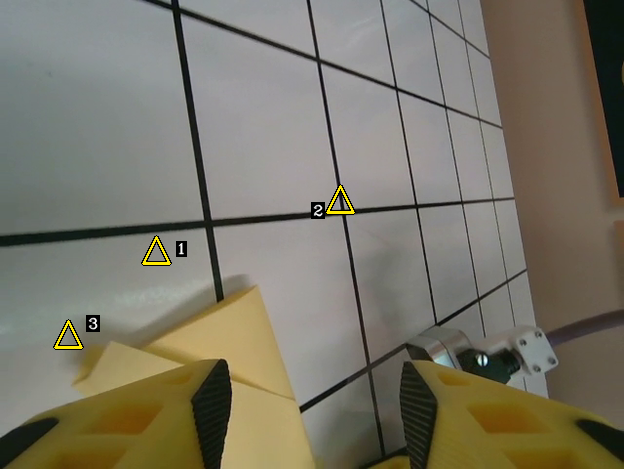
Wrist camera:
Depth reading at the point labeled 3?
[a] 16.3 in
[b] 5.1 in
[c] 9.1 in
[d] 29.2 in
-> b
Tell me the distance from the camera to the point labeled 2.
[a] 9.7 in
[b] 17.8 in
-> a
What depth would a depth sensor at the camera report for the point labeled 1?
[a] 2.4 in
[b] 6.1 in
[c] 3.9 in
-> b
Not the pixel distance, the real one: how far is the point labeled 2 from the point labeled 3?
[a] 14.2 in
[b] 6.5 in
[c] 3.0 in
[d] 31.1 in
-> b
